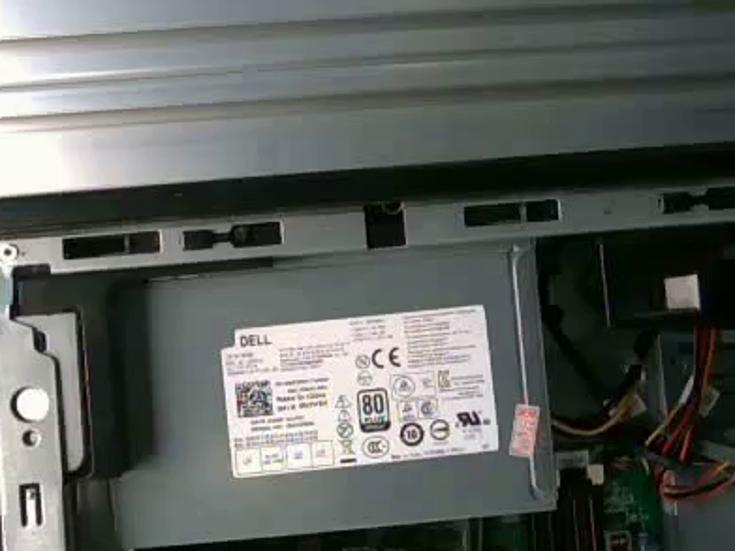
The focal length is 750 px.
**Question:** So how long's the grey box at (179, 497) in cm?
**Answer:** 11.7 cm.

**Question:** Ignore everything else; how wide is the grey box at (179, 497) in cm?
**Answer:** 7.7 cm.

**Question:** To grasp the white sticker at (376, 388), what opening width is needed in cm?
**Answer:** 4.2 cm.

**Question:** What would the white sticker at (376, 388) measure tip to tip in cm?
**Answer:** 7.7 cm.

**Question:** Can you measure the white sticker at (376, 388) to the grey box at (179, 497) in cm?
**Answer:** 6.5 cm.

